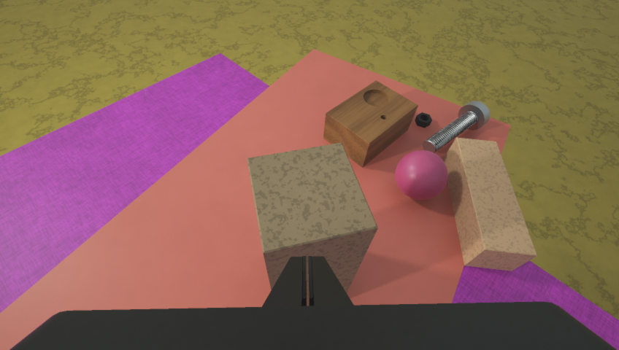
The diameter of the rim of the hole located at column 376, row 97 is 3.5 centimetres.
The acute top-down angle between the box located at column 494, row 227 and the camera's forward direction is 3°.
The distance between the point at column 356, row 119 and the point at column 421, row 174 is 10.5 centimetres.
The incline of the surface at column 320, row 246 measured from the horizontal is 90°.
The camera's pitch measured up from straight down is 37°.
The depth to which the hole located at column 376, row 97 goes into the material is 0.5 centimetres.
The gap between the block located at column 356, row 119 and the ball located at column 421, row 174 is 3.5 centimetres.
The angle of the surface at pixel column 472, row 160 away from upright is 90°.
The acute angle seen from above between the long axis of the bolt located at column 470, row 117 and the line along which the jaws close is 37°.
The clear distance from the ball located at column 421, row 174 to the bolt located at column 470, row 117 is 2.6 centimetres.
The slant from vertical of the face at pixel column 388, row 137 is 0°.
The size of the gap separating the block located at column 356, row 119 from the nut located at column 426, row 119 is 1.7 centimetres.
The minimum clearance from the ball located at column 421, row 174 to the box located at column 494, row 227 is 1.6 centimetres.
